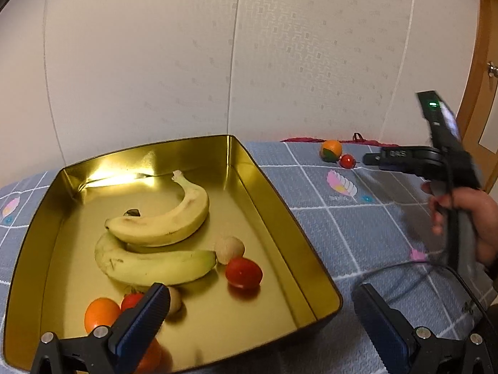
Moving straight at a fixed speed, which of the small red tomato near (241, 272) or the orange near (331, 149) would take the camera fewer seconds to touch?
The small red tomato
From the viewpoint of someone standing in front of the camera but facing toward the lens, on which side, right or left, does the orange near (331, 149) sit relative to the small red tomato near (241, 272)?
Left
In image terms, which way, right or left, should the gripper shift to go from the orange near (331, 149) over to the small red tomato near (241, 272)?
Left
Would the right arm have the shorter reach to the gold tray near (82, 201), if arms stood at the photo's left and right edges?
No
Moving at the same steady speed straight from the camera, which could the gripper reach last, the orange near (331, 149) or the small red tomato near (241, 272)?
The orange
